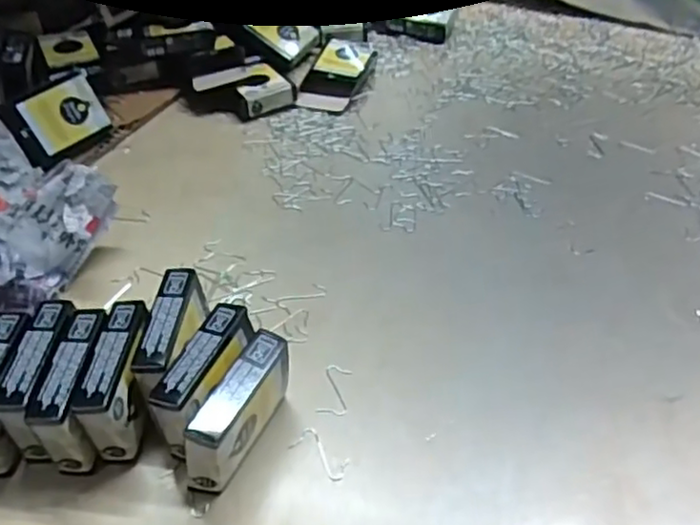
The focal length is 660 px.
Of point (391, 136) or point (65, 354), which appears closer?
point (65, 354)

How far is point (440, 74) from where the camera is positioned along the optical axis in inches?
26.66

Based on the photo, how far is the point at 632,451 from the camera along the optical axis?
0.375m

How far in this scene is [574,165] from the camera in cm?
57.0

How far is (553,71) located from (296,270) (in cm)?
38.2

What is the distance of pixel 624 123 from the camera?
2.016ft

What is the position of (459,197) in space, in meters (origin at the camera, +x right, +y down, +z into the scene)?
(0.090, -0.054, 0.541)

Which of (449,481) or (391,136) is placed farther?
(391,136)

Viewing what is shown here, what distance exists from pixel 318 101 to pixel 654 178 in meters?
0.307

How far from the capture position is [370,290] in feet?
1.531

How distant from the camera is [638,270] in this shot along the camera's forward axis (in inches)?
18.78

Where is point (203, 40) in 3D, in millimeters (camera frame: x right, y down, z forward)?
(-137, -208, 620)

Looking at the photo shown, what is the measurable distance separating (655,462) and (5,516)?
0.355m

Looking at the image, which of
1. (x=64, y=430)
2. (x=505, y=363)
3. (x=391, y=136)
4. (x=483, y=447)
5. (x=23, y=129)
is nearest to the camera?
(x=64, y=430)

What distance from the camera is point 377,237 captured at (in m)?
0.506

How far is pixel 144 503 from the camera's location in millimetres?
351

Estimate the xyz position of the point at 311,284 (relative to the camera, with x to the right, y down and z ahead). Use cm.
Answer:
(-2.7, 1.6, 46.9)

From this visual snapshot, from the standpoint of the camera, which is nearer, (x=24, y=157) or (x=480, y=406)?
(x=480, y=406)

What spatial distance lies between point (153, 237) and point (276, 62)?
26.0cm

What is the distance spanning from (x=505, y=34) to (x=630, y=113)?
7.21 inches

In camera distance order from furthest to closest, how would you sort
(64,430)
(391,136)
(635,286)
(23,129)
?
(391,136) → (23,129) → (635,286) → (64,430)

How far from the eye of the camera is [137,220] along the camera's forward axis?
0.518 meters

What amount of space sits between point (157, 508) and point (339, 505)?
9.6 centimetres
